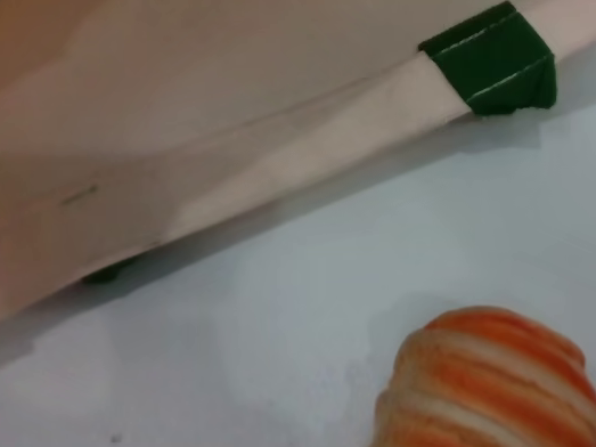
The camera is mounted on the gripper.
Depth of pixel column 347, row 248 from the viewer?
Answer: about 11.6 in
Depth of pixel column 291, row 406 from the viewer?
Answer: about 10.6 in
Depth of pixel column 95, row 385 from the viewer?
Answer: about 11.2 in
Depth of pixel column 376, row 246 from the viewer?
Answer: about 11.5 in
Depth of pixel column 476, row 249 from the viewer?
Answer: about 11.2 in
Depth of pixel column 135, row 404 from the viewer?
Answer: about 11.0 in
